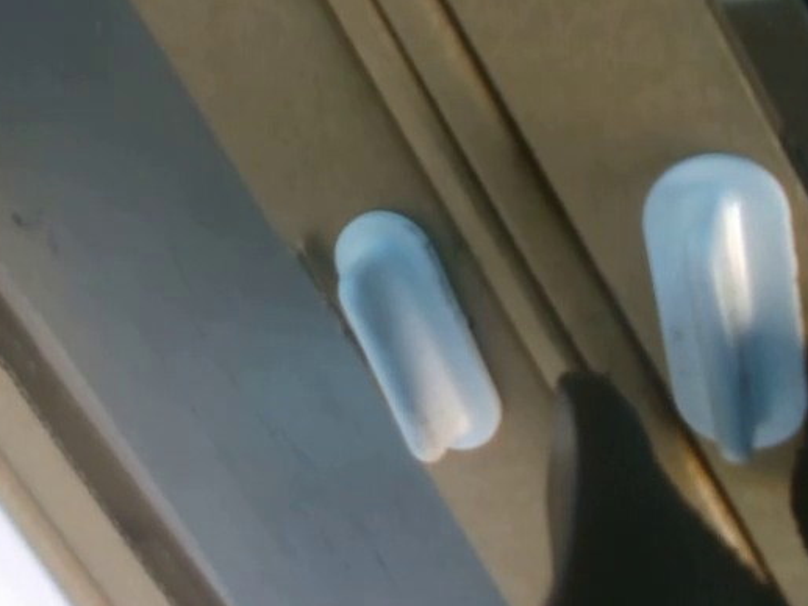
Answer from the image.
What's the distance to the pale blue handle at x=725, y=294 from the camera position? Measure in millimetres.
108 millimetres or so.
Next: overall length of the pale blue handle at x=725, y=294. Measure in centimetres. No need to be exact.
4 centimetres or so.
